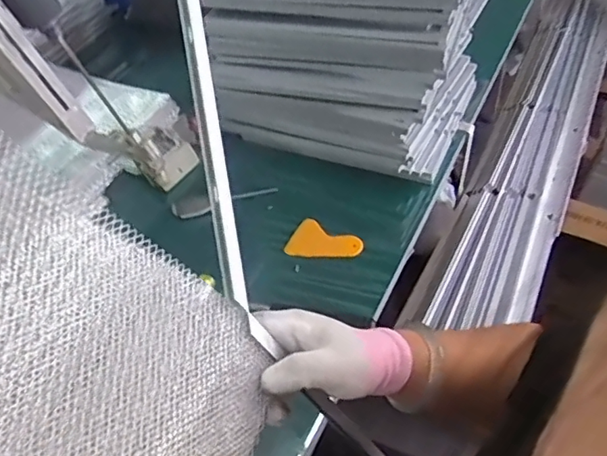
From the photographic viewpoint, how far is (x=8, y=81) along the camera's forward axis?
0.385 metres

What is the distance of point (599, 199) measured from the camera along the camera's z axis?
5.215 feet

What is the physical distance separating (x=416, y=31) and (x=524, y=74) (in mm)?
851

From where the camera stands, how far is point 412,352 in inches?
17.06

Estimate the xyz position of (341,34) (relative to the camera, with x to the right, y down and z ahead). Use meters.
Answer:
(0.050, -0.250, 0.701)

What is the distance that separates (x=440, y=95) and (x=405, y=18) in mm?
194

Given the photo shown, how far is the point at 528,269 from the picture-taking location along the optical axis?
1052 mm

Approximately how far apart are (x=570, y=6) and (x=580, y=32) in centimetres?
7.9

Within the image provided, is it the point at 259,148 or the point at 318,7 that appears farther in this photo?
the point at 259,148

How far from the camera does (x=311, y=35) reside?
2.353ft

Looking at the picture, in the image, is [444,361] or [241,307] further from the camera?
[444,361]

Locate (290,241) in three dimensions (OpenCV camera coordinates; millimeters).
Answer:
(-19, 20, 765)

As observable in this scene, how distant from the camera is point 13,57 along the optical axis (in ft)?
1.199

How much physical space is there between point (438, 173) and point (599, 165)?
903 millimetres

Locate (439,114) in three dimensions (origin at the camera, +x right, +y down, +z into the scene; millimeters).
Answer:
(213, -178, 845)

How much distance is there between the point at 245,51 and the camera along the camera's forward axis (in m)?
0.765

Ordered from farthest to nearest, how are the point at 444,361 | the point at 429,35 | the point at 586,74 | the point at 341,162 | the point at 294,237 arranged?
the point at 586,74, the point at 341,162, the point at 294,237, the point at 429,35, the point at 444,361

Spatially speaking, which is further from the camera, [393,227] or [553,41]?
[553,41]

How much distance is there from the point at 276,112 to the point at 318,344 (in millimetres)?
513

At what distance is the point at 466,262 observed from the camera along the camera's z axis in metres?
1.098

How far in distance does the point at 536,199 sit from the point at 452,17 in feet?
1.514

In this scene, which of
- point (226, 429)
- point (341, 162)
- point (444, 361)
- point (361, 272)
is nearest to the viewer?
point (226, 429)

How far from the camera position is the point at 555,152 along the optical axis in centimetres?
104.5
